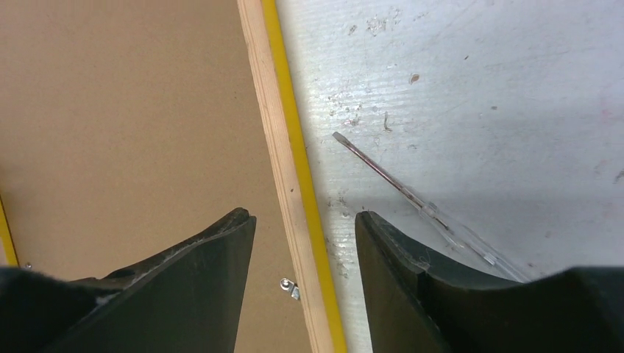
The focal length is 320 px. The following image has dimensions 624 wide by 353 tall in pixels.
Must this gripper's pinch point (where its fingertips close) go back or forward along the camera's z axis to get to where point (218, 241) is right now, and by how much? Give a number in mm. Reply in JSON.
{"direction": "back", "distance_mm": 51}

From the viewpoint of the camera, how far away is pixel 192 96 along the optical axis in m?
0.21

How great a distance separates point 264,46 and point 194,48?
5.6cm

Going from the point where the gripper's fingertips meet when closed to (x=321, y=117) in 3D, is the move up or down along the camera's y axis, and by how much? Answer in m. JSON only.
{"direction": "up", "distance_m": 0.054}

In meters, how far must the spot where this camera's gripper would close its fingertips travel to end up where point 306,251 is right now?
0.05

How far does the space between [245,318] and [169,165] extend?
0.12 metres

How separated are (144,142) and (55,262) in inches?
6.69

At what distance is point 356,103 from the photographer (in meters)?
0.18

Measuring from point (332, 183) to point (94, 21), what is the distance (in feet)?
0.72

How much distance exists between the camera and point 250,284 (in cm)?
22.0

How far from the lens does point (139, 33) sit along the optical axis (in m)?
0.22

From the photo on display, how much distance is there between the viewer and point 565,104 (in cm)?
15.0

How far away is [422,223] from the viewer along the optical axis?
7.13 inches

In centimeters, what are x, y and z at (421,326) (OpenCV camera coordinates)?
(2.3, 3.1, 6.6)

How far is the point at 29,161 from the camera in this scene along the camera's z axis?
11.42 inches

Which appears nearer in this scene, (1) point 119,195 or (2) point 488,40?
(2) point 488,40

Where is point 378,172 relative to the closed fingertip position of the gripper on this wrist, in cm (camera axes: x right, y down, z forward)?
(4.3, -2.0, 3.4)

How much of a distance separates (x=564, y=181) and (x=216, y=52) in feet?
0.68

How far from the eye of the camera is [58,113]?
0.27m

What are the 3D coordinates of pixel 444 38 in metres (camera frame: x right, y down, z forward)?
(0.070, -0.072, 0.165)

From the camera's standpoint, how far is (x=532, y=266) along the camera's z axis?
0.16 m

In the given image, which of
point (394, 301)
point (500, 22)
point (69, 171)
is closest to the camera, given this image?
point (394, 301)

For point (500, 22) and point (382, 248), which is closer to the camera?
point (382, 248)

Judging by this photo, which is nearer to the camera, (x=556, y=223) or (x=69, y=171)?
(x=556, y=223)

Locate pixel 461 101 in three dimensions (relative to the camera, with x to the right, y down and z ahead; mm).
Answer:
(80, -39, 166)

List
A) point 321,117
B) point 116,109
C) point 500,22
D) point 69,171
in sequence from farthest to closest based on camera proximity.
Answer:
1. point 69,171
2. point 116,109
3. point 321,117
4. point 500,22

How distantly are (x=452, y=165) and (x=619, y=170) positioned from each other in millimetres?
72
